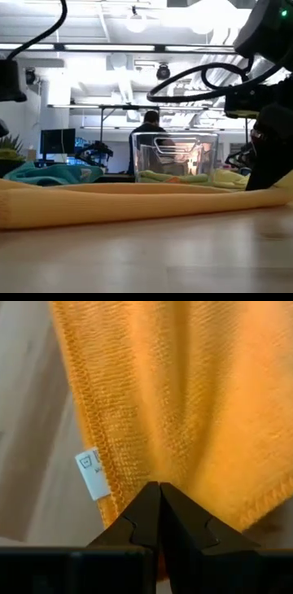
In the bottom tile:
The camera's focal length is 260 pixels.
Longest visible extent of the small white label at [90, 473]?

2.1cm

